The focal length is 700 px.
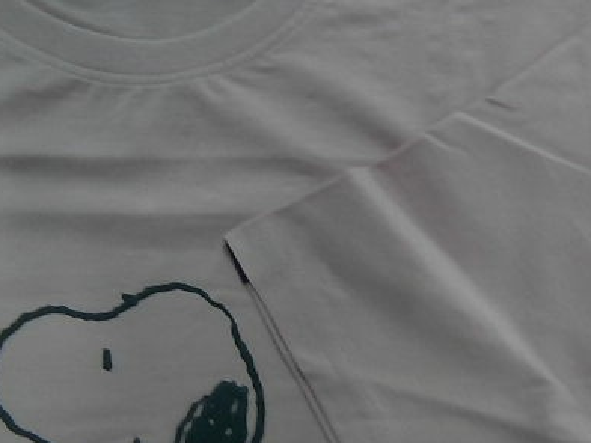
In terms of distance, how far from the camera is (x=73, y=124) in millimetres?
300

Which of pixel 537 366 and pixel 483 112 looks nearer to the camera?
pixel 537 366

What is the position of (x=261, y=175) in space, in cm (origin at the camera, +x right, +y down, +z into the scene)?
(-1.4, -1.9, 28.6)

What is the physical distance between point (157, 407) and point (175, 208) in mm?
80

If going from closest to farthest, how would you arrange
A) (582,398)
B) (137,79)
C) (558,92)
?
(582,398), (558,92), (137,79)

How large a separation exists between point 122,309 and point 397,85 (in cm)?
14.4

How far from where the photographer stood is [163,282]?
284 millimetres

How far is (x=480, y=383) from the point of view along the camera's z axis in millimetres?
260

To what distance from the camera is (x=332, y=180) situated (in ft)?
0.925

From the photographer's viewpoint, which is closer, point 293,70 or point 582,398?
point 582,398

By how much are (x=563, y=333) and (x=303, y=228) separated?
108 mm

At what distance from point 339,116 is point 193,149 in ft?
0.203

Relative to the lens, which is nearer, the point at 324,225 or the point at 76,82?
the point at 324,225

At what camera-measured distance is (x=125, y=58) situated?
0.302 meters

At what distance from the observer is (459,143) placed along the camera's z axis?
27.8 centimetres

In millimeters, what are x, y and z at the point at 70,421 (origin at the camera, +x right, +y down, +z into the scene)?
(-89, 79, 279)

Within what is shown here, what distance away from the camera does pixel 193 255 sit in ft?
0.934

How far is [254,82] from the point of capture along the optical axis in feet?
0.962

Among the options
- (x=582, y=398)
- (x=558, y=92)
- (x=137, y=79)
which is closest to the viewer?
(x=582, y=398)

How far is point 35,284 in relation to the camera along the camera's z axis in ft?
0.951

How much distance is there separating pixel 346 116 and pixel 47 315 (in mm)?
146

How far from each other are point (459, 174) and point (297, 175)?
6.5 centimetres

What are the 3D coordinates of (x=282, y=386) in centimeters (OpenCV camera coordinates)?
(-0.5, 6.5, 27.1)
